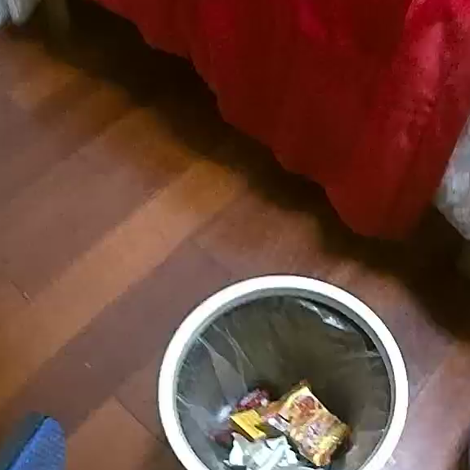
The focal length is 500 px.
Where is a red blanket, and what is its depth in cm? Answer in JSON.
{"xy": [302, 28], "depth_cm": 65.4}
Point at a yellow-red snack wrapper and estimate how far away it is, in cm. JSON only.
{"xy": [311, 424], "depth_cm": 60.7}
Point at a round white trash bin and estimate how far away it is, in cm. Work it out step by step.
Position in the image: (180, 363)
Endpoints: (157, 394), (409, 394)
Size in the image = 409 − 157 = 252 px
Actual size ≈ 24.6 cm
Distance from the camera = focal length × actual size ÷ size in the image = 500 × 24.6 ÷ 252 = 48.8 cm
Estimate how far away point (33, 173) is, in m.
0.978
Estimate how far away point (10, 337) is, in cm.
78.3
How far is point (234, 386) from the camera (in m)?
0.659
